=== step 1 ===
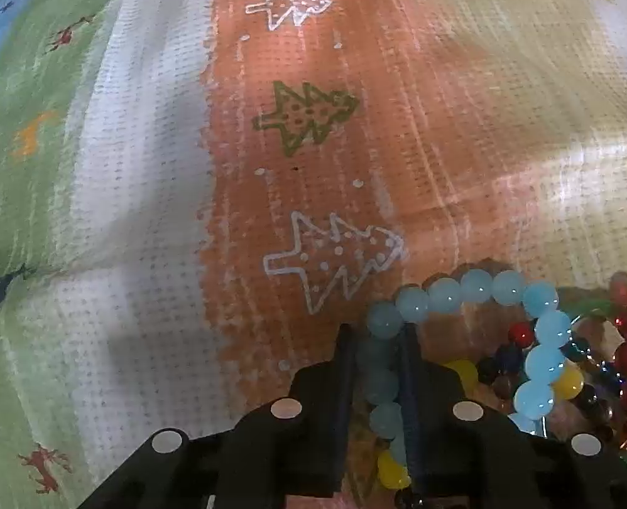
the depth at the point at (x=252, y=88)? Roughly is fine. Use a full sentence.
Along the camera's viewing axis, the point at (x=252, y=88) is 15 cm out.
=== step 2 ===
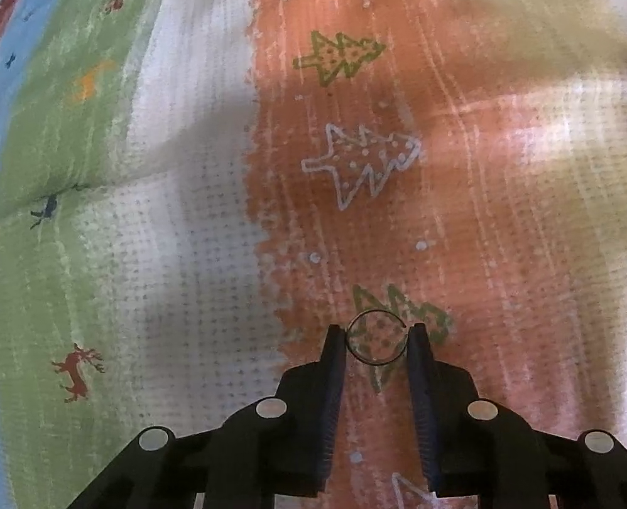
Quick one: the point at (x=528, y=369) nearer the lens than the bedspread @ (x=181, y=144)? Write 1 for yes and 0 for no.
1
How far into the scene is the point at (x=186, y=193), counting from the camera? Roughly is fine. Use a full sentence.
The camera is separated from the point at (x=186, y=193) by 15 cm.
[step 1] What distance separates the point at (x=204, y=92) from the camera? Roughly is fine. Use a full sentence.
The distance between the lens and the point at (x=204, y=92) is 15 cm.
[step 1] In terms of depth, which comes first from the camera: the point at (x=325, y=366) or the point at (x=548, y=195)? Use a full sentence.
Between the point at (x=325, y=366) and the point at (x=548, y=195), the one that comes first in depth is the point at (x=325, y=366).
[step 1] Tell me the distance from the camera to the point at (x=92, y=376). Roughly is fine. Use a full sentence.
The point at (x=92, y=376) appears at a camera distance of 12 cm.
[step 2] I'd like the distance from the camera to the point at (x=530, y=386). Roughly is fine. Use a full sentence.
Measured from the camera, the point at (x=530, y=386) is 12 cm away.
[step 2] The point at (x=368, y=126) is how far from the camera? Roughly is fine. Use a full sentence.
The point at (x=368, y=126) lies at roughly 15 cm from the camera.
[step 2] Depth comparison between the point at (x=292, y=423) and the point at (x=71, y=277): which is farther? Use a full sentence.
Given the point at (x=292, y=423) and the point at (x=71, y=277), the farther one from the lens is the point at (x=71, y=277).
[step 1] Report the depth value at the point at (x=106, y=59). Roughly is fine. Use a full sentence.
As far as I can tell, the point at (x=106, y=59) is 17 cm from the camera.
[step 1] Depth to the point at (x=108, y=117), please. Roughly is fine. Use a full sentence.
As far as I can tell, the point at (x=108, y=117) is 16 cm from the camera.
